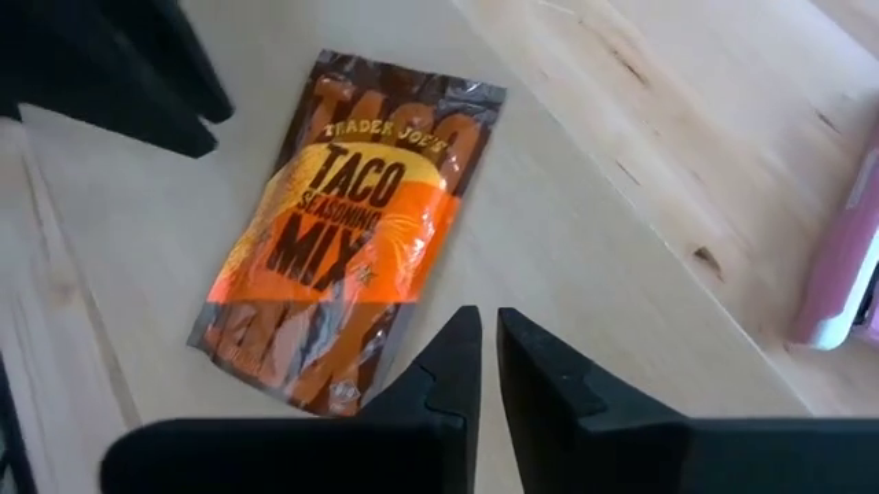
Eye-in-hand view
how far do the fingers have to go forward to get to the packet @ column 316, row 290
The packet @ column 316, row 290 is 0.036 meters ahead.
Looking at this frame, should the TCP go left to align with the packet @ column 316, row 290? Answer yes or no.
yes
